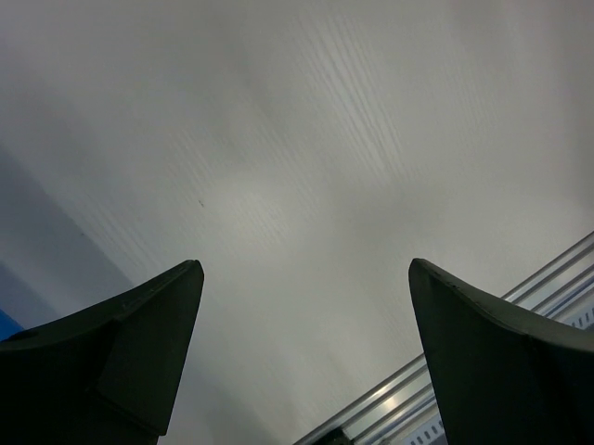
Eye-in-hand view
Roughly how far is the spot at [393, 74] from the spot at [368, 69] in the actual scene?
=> Around 0.9 inches
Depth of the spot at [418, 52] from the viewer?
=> Around 11.3 inches
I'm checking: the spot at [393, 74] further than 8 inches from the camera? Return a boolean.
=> True
